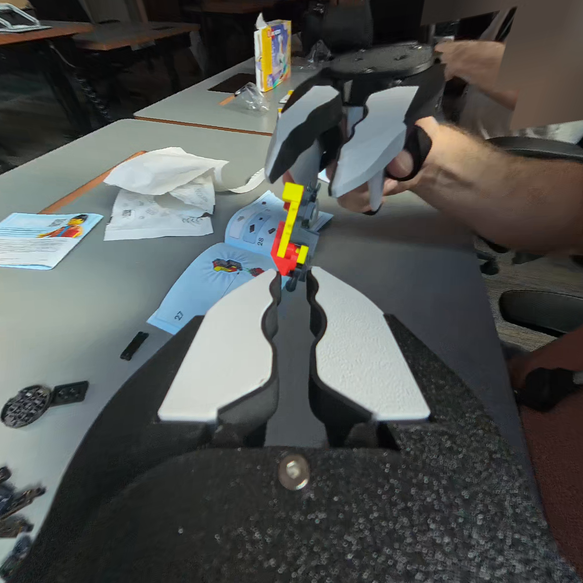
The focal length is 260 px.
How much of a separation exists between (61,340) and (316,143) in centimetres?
28.5

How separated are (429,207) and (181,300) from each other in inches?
14.81

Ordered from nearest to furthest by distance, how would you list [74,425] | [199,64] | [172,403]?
1. [172,403]
2. [74,425]
3. [199,64]

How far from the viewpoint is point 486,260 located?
1.279m

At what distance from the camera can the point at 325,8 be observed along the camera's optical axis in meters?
1.081

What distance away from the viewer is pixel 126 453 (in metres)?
0.056

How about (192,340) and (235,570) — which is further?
(192,340)

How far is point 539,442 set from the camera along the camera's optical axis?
18.7 centimetres

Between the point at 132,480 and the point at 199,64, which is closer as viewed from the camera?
the point at 132,480

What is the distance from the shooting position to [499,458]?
5.5 centimetres

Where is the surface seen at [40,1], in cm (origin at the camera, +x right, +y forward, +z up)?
(-205.6, 217.7, 238.5)

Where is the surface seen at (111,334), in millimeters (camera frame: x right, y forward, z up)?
(-171, 255, -40)

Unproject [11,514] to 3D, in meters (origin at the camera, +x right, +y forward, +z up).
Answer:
(-0.175, 0.170, -0.139)

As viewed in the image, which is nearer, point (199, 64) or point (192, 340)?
point (192, 340)

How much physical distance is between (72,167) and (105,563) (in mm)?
627

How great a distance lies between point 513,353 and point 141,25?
11.026 ft

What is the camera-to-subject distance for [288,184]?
0.114 metres

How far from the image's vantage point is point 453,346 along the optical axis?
24.6cm

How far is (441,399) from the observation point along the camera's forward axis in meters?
0.066

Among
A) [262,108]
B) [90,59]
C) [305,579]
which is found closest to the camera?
[305,579]

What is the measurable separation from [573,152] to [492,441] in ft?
2.862

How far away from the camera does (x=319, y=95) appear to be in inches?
6.94

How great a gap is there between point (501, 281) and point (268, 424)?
149.4 cm
